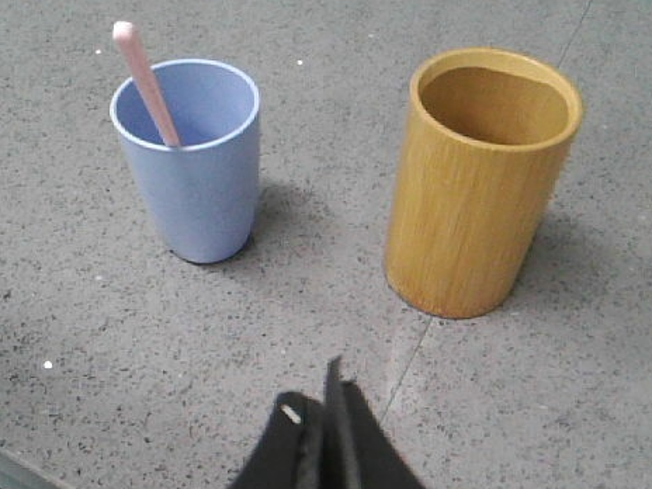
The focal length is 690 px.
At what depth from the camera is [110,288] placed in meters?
0.415

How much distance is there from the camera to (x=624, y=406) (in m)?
0.373

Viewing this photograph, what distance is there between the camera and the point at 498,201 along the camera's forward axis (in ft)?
1.092

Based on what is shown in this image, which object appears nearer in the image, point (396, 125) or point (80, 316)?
point (80, 316)

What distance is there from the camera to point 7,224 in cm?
44.8

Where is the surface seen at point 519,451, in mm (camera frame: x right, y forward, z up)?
(98, 354, -105)

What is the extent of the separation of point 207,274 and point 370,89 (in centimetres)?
22.2

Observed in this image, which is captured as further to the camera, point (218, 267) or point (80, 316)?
point (218, 267)

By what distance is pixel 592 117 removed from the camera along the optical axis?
1.767 ft

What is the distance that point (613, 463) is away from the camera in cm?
35.2

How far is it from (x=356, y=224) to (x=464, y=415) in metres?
0.147

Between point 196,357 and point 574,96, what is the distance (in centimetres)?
23.9

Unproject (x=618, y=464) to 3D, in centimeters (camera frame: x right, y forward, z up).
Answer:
(14.6, 35.1, -11.0)

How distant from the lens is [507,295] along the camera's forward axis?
0.419m

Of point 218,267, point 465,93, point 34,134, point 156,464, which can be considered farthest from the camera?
point 34,134

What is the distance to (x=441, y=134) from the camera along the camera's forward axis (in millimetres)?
316

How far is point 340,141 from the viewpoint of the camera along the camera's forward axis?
20.16 inches

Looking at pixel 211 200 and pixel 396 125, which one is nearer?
pixel 211 200

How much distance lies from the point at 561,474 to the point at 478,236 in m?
0.124

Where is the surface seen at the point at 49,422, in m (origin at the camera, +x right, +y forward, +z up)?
(-0.143, 0.356, -0.092)

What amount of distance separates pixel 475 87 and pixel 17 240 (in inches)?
11.61

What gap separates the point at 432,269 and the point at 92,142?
0.274 m

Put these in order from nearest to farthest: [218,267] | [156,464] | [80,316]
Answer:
[156,464]
[80,316]
[218,267]
